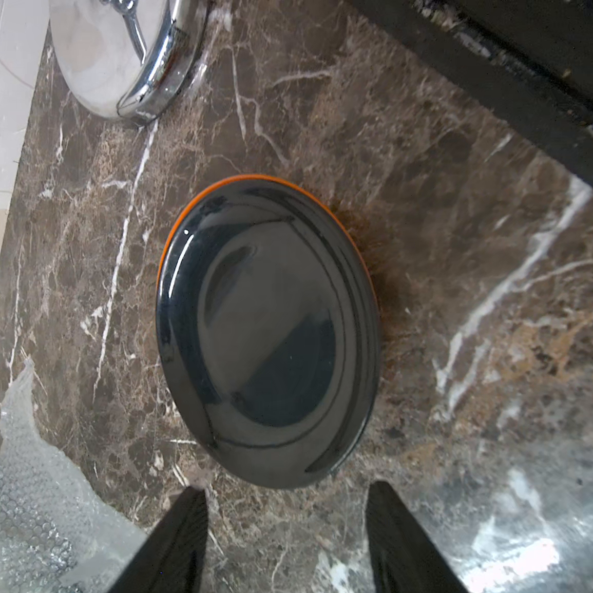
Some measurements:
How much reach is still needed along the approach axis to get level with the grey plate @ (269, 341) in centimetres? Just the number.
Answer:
9.8
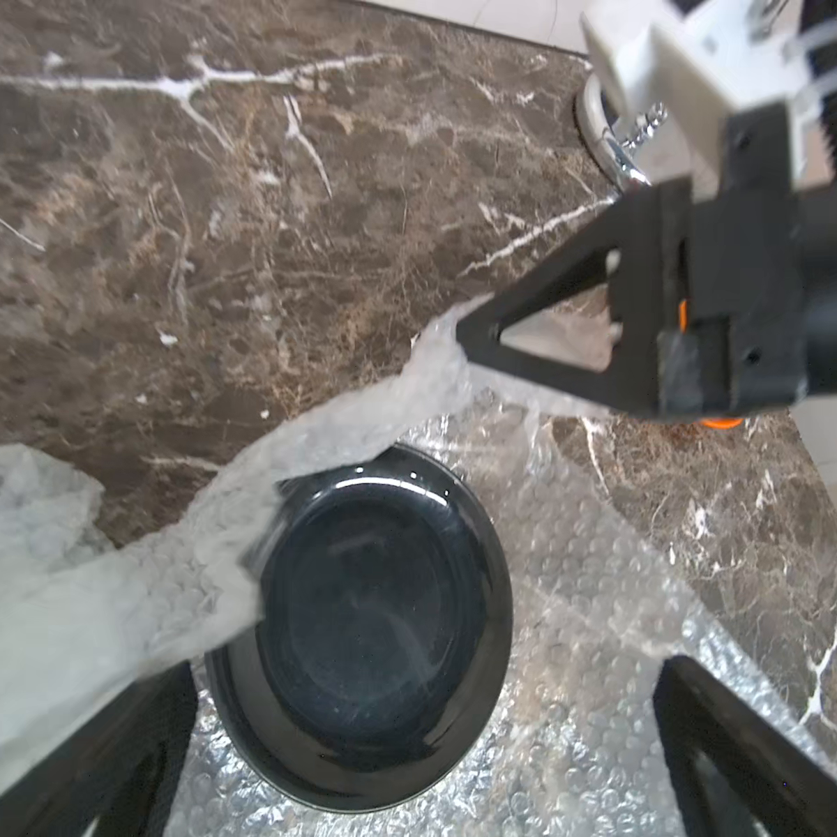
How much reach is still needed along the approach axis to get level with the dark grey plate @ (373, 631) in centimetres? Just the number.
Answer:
9.7
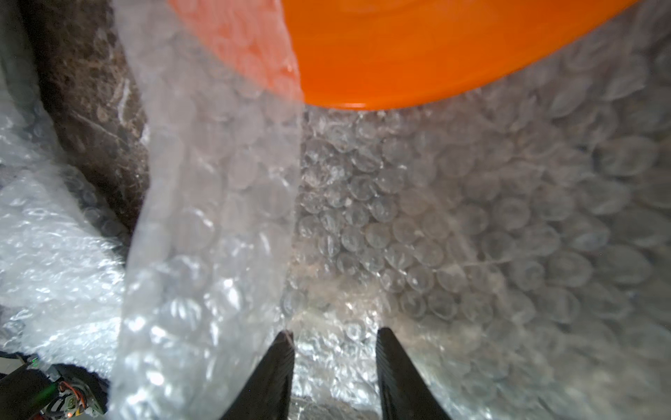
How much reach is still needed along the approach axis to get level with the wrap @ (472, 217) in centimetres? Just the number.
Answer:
0.6
